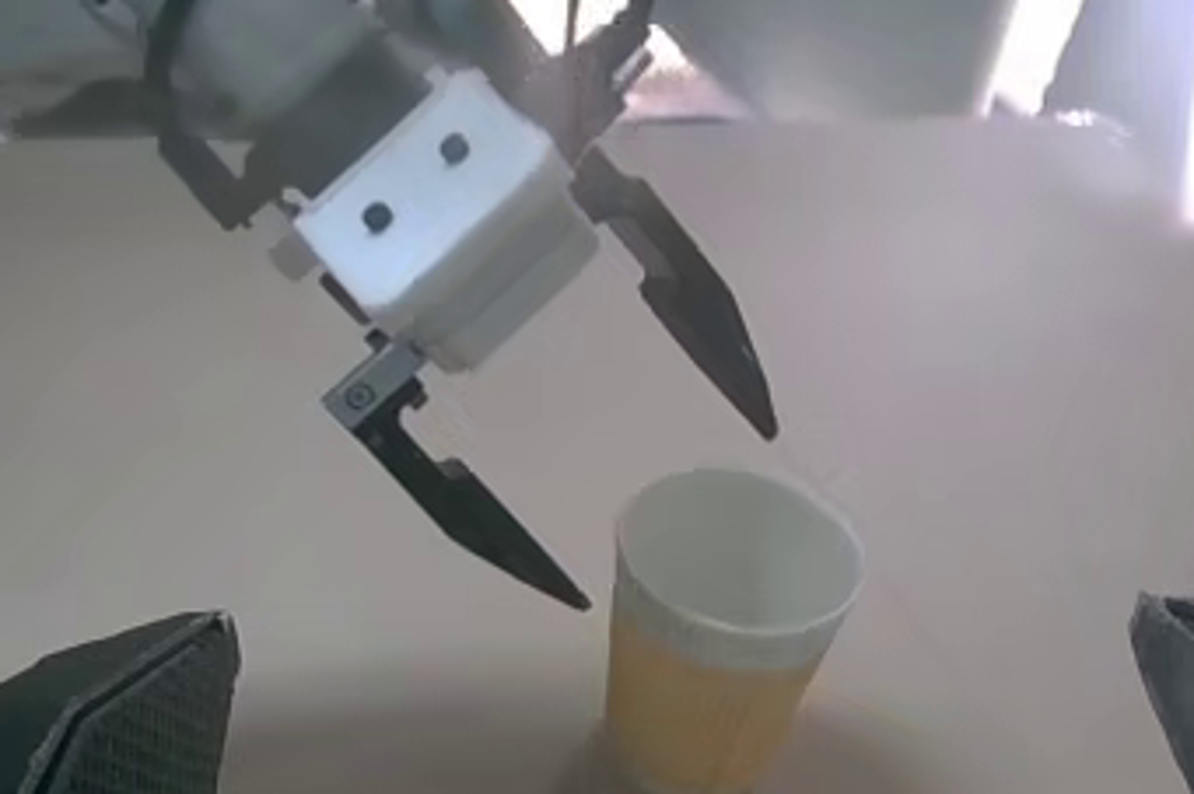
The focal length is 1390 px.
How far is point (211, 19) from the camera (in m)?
0.28
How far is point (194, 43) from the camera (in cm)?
28.5
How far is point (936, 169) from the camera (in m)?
0.83
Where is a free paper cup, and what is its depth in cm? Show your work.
Position in the image: (740, 571)
Opposite edges: (632, 778), (774, 482)
Apparent size = sqrt((774 - 632)^2 + (778 - 482)^2) = 328 px
Physical size: about 10.2 cm
Depth = focal length * physical size / apparent size = 1390 * 10.2 / 328 = 43.2 cm
